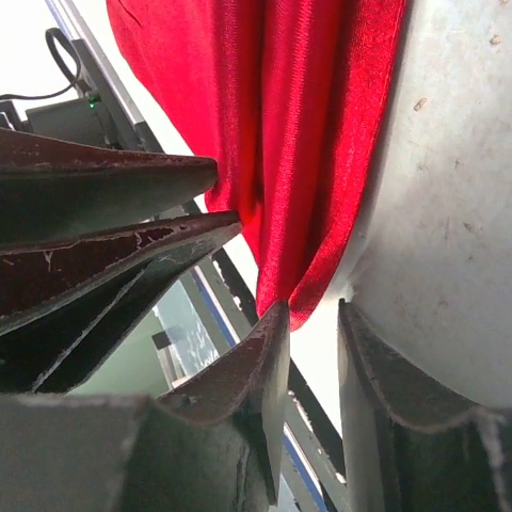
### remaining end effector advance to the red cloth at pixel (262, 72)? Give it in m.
0.04m or so.

